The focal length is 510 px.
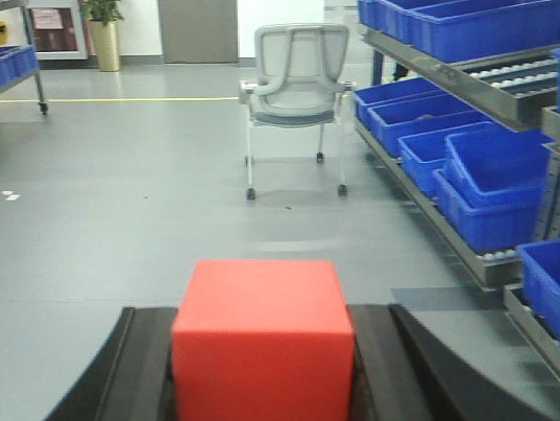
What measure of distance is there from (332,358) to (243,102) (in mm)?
2558

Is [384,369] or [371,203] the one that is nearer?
[384,369]

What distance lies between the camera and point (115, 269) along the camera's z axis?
2.014 metres

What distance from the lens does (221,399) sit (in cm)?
11.0

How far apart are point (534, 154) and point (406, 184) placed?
518 millimetres

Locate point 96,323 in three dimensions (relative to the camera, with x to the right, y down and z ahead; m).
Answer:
(-0.610, 0.375, 1.713)

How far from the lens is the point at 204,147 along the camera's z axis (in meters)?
3.266

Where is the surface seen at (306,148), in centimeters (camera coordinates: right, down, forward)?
(16.3, -38.5, 322.4)

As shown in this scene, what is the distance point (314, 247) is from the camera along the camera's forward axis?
2.160 meters

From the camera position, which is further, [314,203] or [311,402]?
[314,203]

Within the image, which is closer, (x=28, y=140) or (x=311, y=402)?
(x=311, y=402)

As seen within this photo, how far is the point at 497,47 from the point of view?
6.131 feet

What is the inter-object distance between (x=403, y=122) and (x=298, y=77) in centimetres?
53.8

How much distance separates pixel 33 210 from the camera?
2487mm

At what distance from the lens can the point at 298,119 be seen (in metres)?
2.512

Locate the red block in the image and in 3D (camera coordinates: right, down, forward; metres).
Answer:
(263, 359), at (-0.003, 0.031, 0.108)

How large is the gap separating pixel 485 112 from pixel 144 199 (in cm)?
165.9

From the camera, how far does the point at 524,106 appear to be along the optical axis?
1.431 meters
